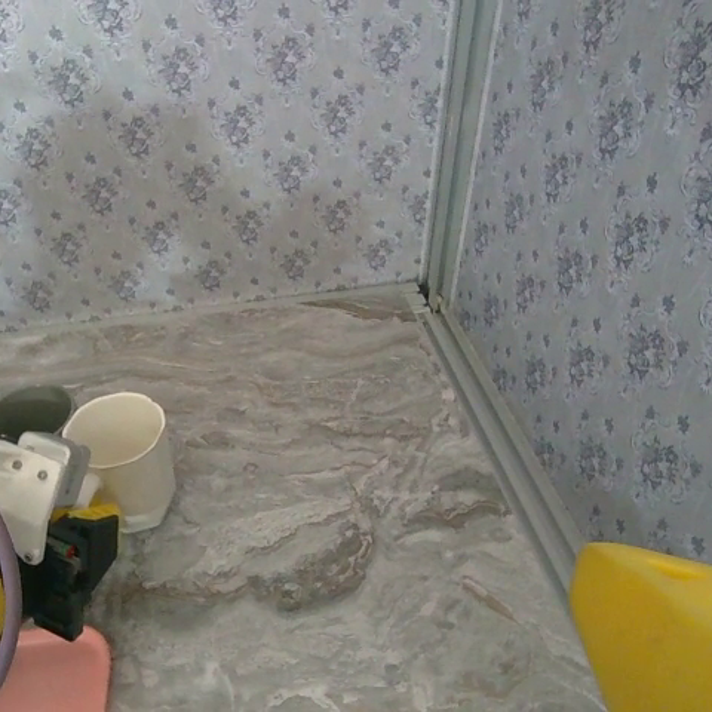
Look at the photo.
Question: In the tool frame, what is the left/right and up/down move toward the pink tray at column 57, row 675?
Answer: left 17.0 cm; down 33.3 cm

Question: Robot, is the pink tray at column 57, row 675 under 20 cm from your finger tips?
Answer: no

